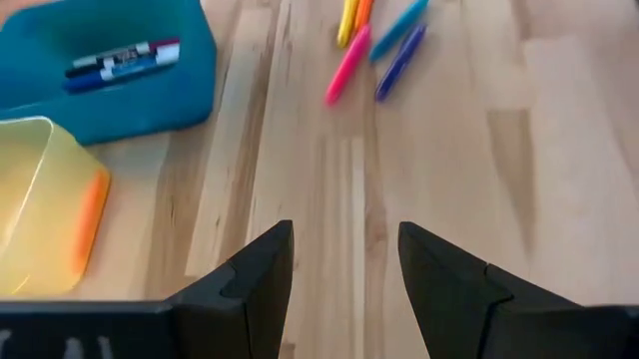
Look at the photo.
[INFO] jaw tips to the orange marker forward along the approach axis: 13.8 centimetres.
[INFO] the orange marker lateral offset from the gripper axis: 19.9 centimetres to the left.
